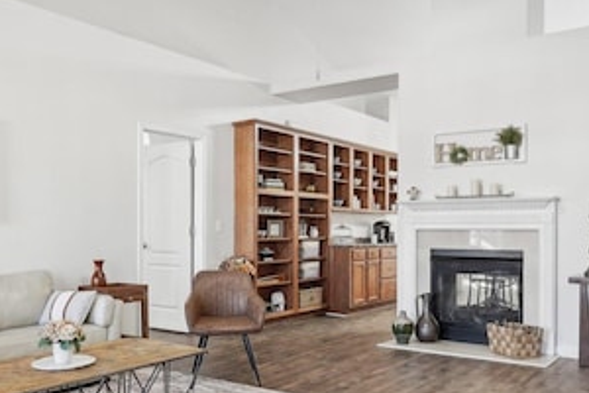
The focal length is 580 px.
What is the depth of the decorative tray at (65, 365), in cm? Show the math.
Edges: (30, 365), (96, 360)
Actual span ≈ 33.9 cm
Apparent span = √((96 − 30)² + (365 − 360)²) = 66 px
Distance = focal length × actual span ÷ apparent span = 580 × 33.9 ÷ 66 = 297.9 cm
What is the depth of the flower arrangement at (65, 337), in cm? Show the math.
Edges: (41, 336), (85, 336)
Actual span ≈ 22.6 cm
Apparent span = 85 − 41 = 44 px
Distance = focal length × actual span ÷ apparent span = 580 × 22.6 ÷ 44 = 297.9 cm
